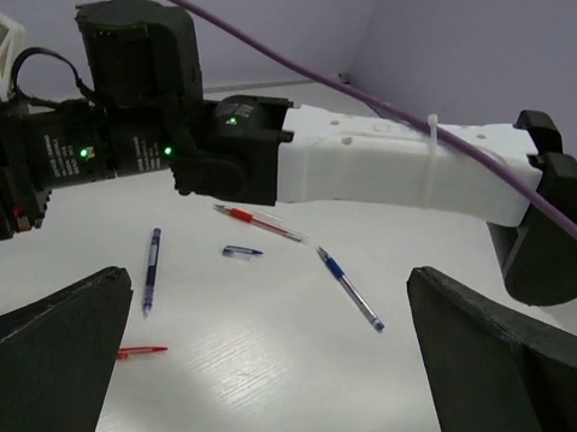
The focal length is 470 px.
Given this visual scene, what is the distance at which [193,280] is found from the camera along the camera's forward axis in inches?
20.91

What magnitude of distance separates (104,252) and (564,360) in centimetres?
51.0

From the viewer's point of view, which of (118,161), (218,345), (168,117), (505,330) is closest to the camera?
(505,330)

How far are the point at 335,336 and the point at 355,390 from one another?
0.217 ft

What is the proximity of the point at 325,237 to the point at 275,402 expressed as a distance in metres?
0.257

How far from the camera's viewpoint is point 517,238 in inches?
13.13

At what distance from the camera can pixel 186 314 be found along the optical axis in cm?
49.8

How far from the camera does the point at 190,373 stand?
1.490 ft

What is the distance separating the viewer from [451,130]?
0.334 meters

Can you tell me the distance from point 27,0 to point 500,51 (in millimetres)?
738

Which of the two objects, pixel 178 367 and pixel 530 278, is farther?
pixel 178 367

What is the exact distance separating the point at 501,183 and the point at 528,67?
596 millimetres

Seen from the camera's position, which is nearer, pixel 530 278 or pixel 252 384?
pixel 530 278

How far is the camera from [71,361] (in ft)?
0.362

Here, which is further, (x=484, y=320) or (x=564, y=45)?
(x=564, y=45)

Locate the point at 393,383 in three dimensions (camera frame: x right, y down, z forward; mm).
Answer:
(117, 188, 524)

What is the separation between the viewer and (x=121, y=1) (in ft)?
1.032

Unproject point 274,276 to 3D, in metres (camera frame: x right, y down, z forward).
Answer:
(-0.018, 0.074, 0.578)

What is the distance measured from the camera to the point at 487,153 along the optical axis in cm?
31.7

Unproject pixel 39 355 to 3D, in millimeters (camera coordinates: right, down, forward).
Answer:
(-52, 29, 97)

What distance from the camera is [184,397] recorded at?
43.6 centimetres

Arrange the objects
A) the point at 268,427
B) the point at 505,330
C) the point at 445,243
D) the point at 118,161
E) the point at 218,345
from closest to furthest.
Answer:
the point at 505,330
the point at 118,161
the point at 268,427
the point at 218,345
the point at 445,243

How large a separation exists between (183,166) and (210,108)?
2.17 inches
